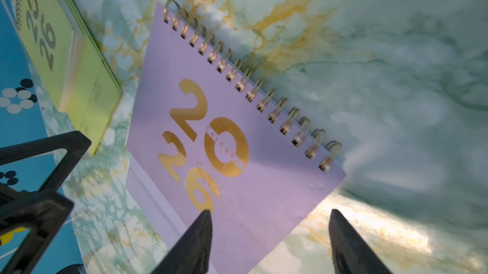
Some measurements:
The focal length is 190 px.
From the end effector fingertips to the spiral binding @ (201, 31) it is 4.4 inches.
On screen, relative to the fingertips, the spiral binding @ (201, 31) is higher.
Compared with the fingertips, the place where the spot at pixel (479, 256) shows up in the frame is lower.
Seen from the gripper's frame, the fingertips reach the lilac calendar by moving 0.9 inches left, 0.5 inches up and 1.3 inches forward.
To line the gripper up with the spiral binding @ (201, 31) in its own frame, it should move 1.7 inches left and 2.9 inches up.
